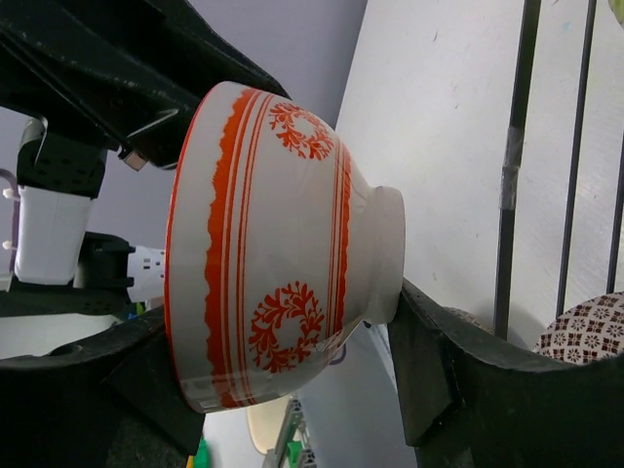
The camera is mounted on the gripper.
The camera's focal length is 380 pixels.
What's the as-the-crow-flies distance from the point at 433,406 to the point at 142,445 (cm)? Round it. Roughly 6 cm in a straight line.
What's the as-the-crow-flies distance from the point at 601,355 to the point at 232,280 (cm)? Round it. Roughly 18 cm in a straight line.
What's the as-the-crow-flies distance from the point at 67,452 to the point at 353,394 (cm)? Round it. Roughly 64 cm in a straight line.
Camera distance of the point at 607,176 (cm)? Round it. About 27 cm.
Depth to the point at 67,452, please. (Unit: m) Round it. 0.06 m from the camera.
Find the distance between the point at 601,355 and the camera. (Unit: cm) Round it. I'd say 18 cm.
